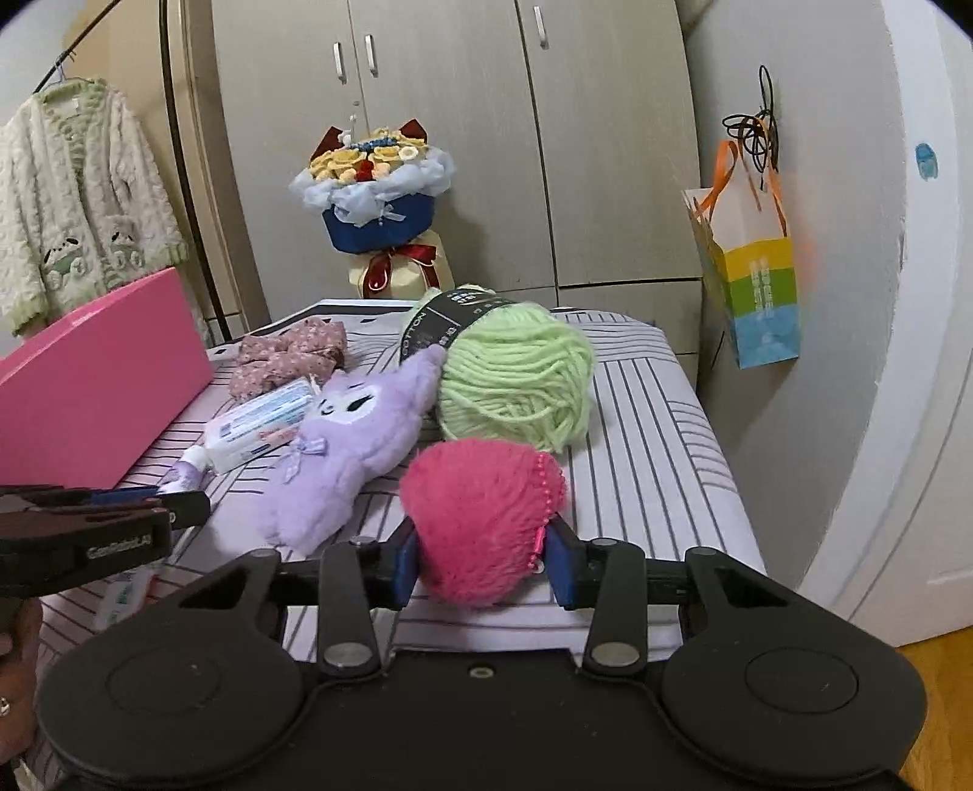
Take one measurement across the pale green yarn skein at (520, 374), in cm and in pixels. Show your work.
True size ≈ 6.5 cm
Opposite edges: (444, 365), (588, 383)
Apparent size = sqrt((588 - 444)^2 + (383 - 365)^2) = 145 px
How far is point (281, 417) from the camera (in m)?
0.259
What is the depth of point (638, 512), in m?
0.188
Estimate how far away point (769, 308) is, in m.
0.516
